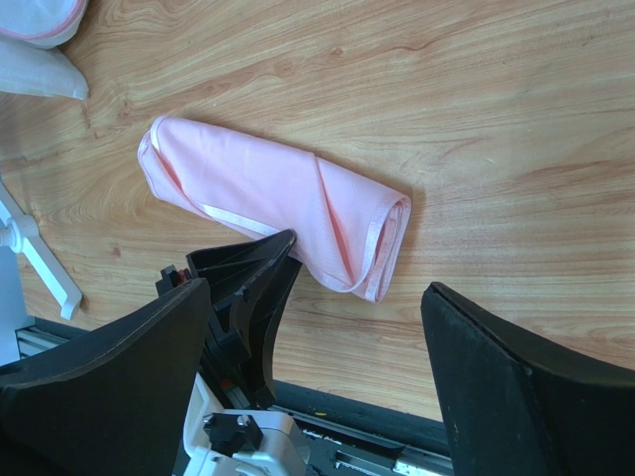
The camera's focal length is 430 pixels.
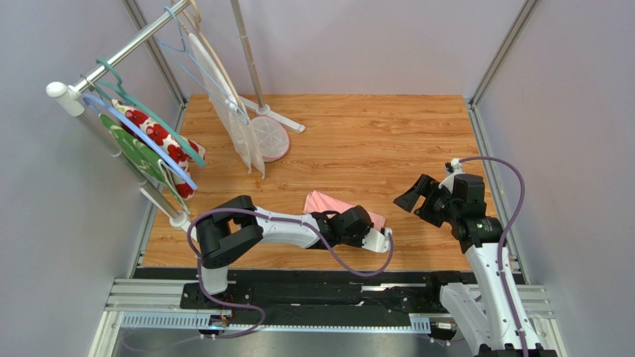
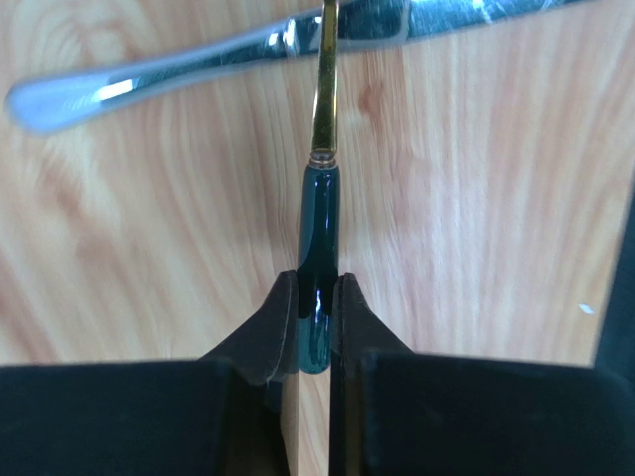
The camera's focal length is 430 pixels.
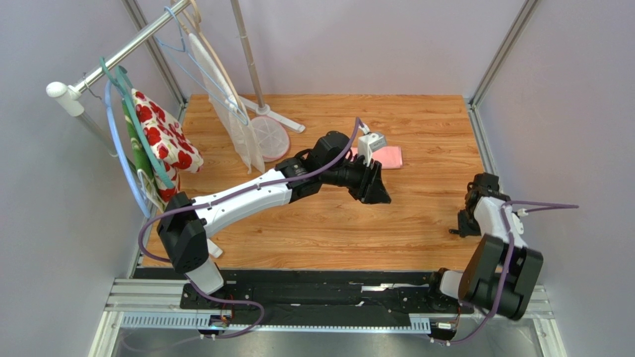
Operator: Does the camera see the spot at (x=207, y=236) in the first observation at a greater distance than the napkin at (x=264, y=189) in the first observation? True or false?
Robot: true
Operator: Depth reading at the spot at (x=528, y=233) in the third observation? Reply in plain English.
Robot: Relative to the camera, the spot at (x=528, y=233) in the third observation sits at a depth of 154 mm.
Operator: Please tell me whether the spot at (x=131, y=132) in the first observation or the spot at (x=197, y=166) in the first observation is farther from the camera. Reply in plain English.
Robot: Between the spot at (x=197, y=166) in the first observation and the spot at (x=131, y=132) in the first observation, the one that lies farther from the camera is the spot at (x=131, y=132) in the first observation.
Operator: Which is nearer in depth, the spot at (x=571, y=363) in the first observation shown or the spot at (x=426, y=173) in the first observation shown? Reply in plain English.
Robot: In the comparison between the spot at (x=571, y=363) in the first observation shown and the spot at (x=426, y=173) in the first observation shown, the closer to the camera is the spot at (x=571, y=363) in the first observation shown.
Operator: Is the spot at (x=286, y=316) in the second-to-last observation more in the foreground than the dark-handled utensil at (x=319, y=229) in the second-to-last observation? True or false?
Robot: true
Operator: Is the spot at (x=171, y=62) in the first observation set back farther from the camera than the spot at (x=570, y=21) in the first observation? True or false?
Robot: true
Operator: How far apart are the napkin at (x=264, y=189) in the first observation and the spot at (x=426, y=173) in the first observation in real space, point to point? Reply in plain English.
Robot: The 3D distance between the napkin at (x=264, y=189) in the first observation and the spot at (x=426, y=173) in the first observation comes to 131 mm.
